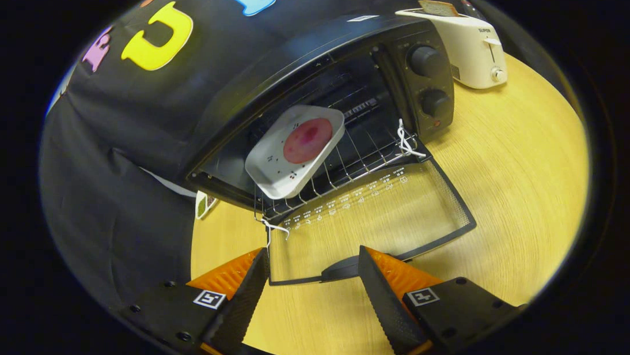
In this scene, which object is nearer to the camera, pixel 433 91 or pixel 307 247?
pixel 433 91

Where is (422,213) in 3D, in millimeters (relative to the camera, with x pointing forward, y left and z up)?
(192, -129, -50)

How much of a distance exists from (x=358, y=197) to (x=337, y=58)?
20.5 centimetres

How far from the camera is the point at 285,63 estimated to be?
0.136 metres

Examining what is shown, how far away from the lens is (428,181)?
0.682 ft

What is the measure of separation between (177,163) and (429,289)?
85.4cm

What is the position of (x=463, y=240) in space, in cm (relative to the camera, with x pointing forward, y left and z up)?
(14.1, -16.1, -8.0)

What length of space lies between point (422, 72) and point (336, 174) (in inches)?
7.14

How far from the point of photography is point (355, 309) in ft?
0.532

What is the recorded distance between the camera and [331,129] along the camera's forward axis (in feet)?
0.800

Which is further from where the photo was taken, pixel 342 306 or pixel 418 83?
pixel 342 306

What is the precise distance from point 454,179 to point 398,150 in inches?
3.46

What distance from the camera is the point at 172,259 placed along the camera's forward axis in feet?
1.398

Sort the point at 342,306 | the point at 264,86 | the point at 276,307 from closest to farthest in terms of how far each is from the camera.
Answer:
the point at 264,86, the point at 342,306, the point at 276,307

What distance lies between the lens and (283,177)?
0.842 ft

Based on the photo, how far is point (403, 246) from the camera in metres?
0.182

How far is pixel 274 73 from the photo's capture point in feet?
0.441
